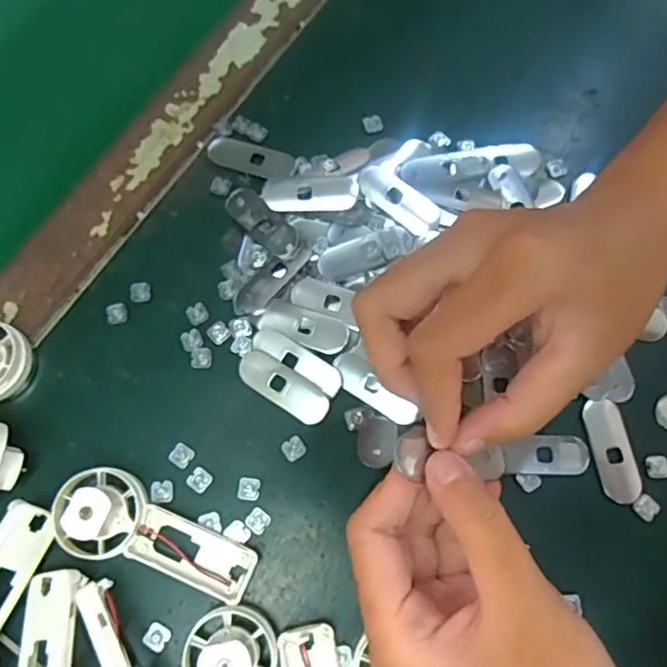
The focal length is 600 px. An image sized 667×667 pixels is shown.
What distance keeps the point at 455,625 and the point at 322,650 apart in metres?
0.097

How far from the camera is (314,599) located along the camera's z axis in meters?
0.279

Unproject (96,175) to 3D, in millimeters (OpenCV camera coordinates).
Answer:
(-132, -88, 336)

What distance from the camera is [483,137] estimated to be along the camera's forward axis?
343 millimetres

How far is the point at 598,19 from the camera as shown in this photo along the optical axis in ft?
1.197

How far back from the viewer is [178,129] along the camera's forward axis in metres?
0.344

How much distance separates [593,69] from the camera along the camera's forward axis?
1.157 feet

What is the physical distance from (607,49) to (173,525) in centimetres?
35.8

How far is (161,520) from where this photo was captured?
0.278 m

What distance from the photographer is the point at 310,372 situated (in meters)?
0.303

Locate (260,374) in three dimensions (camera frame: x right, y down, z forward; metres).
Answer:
(-0.036, 0.021, 0.303)

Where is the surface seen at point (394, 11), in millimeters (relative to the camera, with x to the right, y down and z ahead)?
(37, -195, 364)

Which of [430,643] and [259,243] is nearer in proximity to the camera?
[430,643]

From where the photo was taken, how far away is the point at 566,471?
0.960ft

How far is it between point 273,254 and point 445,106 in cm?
13.4

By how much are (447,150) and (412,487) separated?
0.206 m

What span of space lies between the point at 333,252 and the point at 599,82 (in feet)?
0.627

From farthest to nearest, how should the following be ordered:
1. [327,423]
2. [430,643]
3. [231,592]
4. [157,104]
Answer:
1. [157,104]
2. [327,423]
3. [231,592]
4. [430,643]

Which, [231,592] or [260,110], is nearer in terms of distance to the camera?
[231,592]

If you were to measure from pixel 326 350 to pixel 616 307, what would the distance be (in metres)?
0.140

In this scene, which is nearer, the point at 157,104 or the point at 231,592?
the point at 231,592

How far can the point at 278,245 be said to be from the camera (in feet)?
1.050

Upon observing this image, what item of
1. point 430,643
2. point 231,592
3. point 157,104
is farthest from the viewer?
point 157,104
